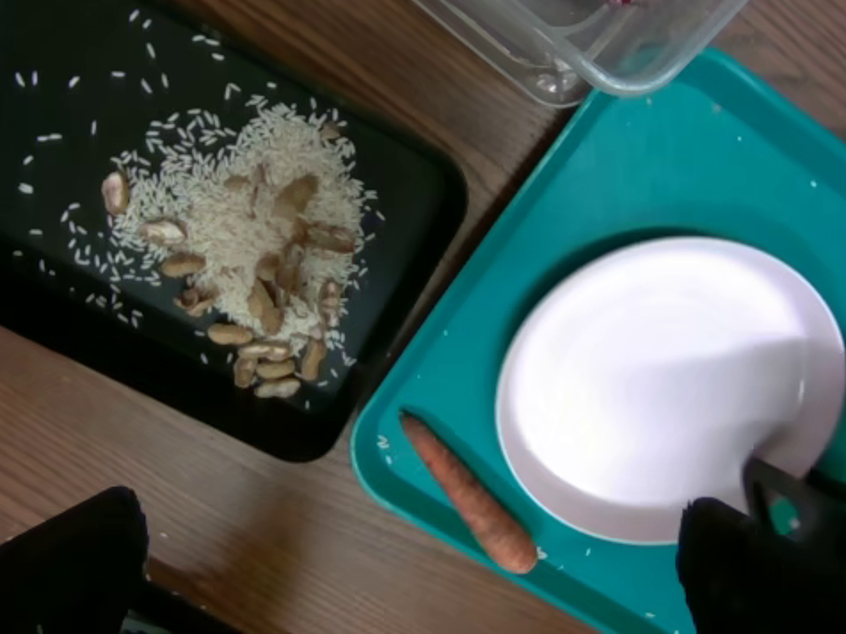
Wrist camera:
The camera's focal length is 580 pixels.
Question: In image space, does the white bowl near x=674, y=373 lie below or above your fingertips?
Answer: Above

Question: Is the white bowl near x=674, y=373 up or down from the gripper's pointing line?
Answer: Down

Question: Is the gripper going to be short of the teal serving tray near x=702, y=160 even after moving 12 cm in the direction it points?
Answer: Yes

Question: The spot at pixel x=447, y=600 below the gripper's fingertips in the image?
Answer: Yes

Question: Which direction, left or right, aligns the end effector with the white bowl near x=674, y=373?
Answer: Right

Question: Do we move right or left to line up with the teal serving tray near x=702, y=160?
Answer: Right

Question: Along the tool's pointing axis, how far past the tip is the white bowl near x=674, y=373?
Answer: About 209 mm

